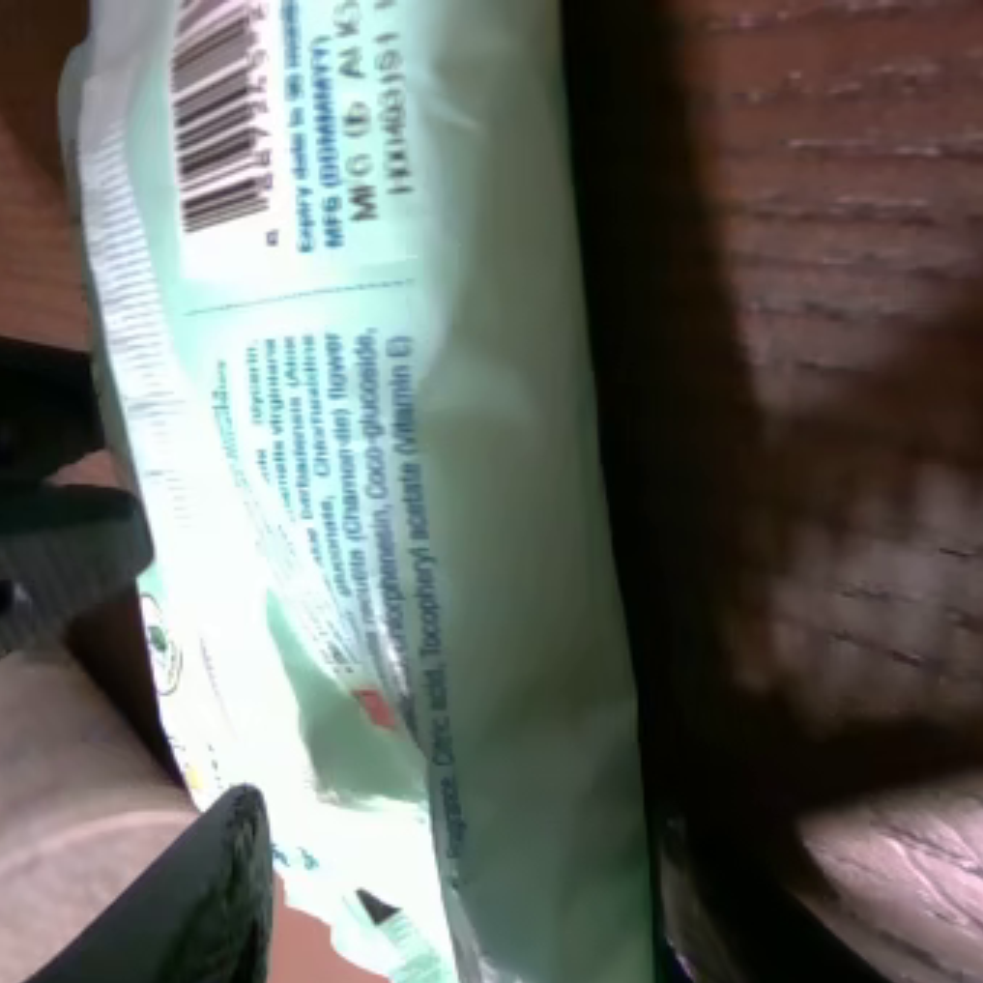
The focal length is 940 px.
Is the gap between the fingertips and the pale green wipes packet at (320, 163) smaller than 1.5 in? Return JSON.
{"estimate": false}
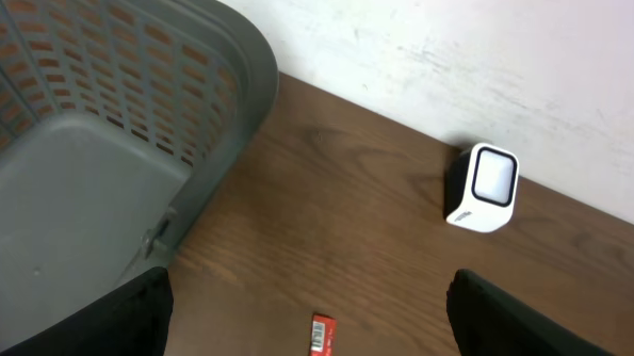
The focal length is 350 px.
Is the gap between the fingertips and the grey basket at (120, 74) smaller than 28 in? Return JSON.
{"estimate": true}
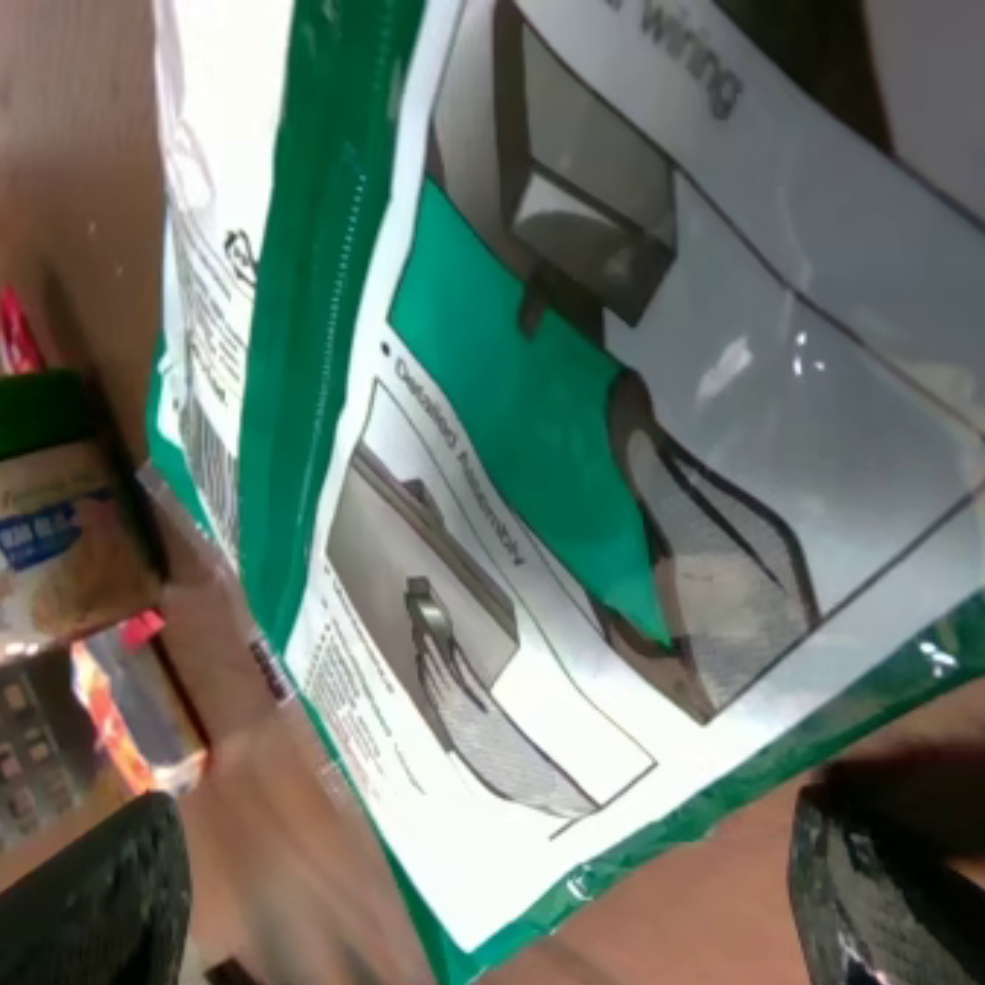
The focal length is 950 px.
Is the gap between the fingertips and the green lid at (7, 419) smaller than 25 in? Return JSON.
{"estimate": true}
